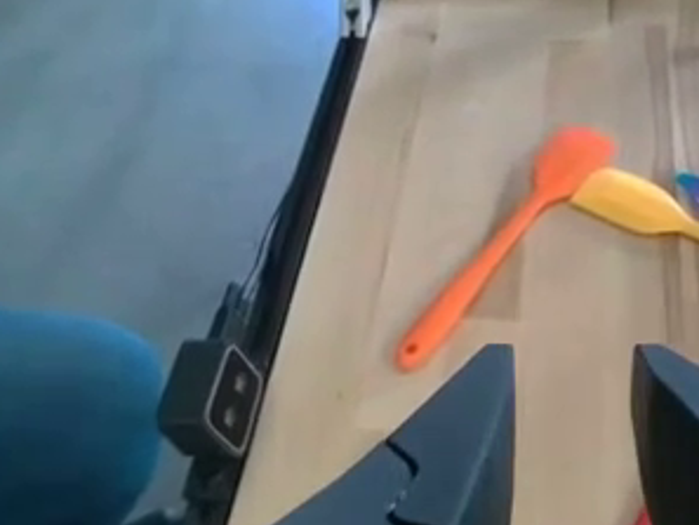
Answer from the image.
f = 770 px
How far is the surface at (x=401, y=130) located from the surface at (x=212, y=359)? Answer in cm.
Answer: The real-world distance between the surface at (x=401, y=130) and the surface at (x=212, y=359) is approximately 22 centimetres.
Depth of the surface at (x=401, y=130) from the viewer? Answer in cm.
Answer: The range from the camera to the surface at (x=401, y=130) is 53 centimetres.
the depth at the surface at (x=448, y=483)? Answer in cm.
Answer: The estimated depth of the surface at (x=448, y=483) from the camera is 7 centimetres.
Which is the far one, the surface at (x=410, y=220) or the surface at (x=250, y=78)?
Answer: Out of the surface at (x=410, y=220) and the surface at (x=250, y=78), the one further from the camera is the surface at (x=250, y=78).
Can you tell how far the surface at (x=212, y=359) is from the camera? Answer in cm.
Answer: The z-distance from the camera to the surface at (x=212, y=359) is 39 centimetres.
